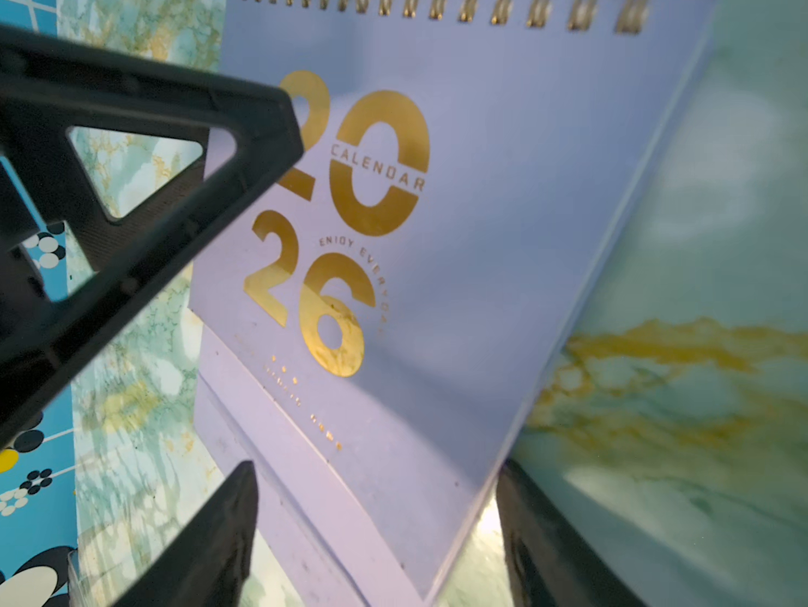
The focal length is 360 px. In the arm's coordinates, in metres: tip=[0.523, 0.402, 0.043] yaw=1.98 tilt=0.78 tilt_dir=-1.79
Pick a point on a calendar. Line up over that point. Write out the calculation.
Calendar: at (374, 467)
Going straight down, the gripper lands at: (409, 451)
Gap right in the picture ~ -0.014 m
Gap up in the picture ~ -0.010 m
Picture right, in the arm's axes = (cos(yaw), sin(yaw)) = (cos(1.98), sin(1.98)) = (-0.398, 0.917)
Picture up, in the arm's axes = (-sin(yaw), cos(yaw)) = (-0.917, -0.398)
Move = gap right * picture right + gap up * picture up = -0.014 * (-0.398, 0.917) + (-0.010) * (-0.917, -0.398) = (0.015, -0.009) m
New position = tip + move = (0.523, 0.402) + (0.015, -0.009) = (0.538, 0.393) m
Length of the move = sqrt(0.015**2 + (-0.009)**2) = 0.017 m
Lined up before the move (within 0.02 m)? 0.017 < 0.02, so yes
